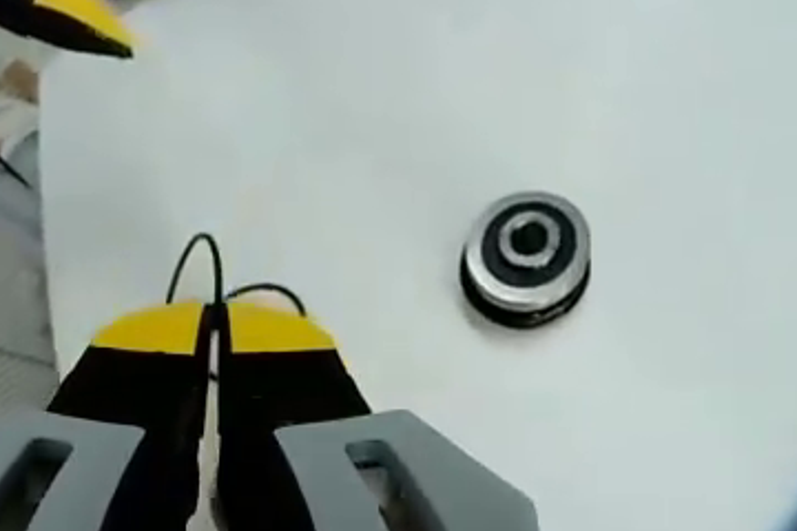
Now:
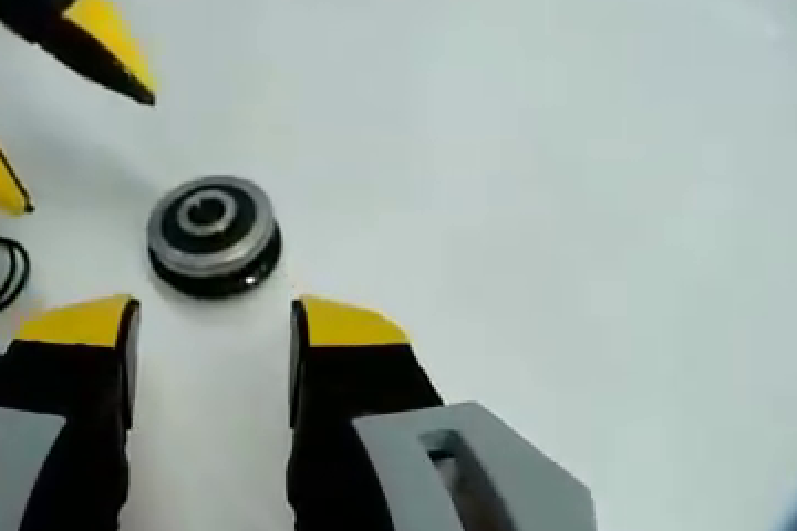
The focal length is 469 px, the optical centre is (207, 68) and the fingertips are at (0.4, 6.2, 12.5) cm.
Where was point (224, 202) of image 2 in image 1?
[547, 227]
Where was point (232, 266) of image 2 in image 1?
[551, 299]
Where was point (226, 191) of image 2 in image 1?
[546, 213]
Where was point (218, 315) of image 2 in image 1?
[525, 344]
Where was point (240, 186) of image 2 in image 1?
[559, 207]
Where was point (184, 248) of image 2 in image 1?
[503, 277]
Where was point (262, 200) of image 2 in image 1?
[580, 223]
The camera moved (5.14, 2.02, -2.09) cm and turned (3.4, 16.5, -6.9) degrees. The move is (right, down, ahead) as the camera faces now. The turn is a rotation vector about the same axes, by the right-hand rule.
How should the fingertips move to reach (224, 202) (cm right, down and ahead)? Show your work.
Match in image 1: (547, 227)
Lens distortion: too large to triangulate
Depth by eye ≈ 14.8 cm
Right of the camera = (x - centre x) × depth / focal length = (224 - 207) × 14.8 / 469 = 0.5 cm
Down from the camera = (y - centre y) × depth / focal length = (202 - 68) × 14.8 / 469 = 4.2 cm
From the fingertips = (right, down, depth) - fingertips = (0.5, 4.2, 14.8) - (0.4, 6.2, 12.5) = (0.1, -2.0, 2.3) cm
Is that point where the fingertips would close? no
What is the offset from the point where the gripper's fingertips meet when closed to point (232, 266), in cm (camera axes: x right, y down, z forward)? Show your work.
Match in image 1: (551, 299)
Lens distortion: too large to triangulate
Depth by eye ≈ 13.2 cm
Right of the camera ≈ 0.8 cm
Down from the camera ≈ 5.9 cm
From the fingertips = (right, down, depth) - fingertips = (0.8, 5.9, 13.2) - (0.4, 6.2, 12.5) = (0.4, -0.3, 0.7) cm
Is that point where the fingertips would close? maybe
